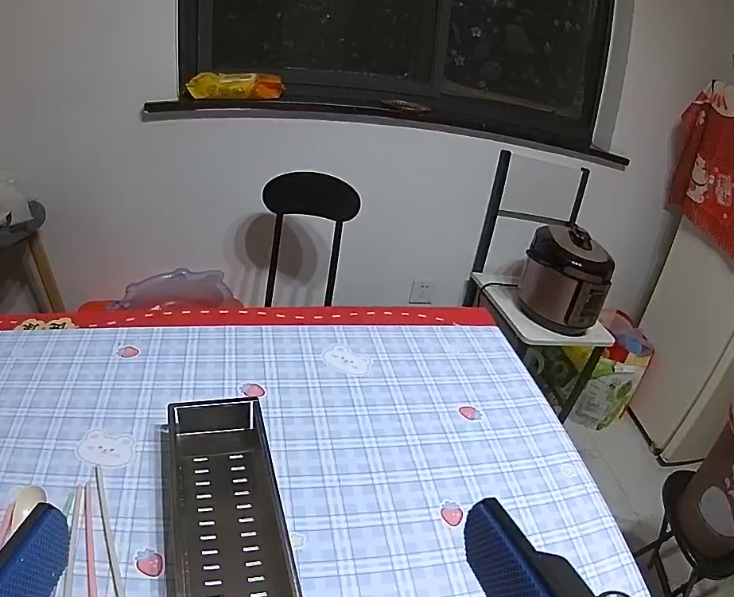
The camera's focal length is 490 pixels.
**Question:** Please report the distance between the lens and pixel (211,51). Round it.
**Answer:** around 123 cm

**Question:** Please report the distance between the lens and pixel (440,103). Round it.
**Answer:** around 148 cm

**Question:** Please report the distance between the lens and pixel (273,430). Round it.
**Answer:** around 52 cm

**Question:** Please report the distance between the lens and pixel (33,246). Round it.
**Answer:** around 114 cm

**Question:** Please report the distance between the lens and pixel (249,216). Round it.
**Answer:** around 140 cm

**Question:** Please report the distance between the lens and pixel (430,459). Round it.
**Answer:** around 52 cm

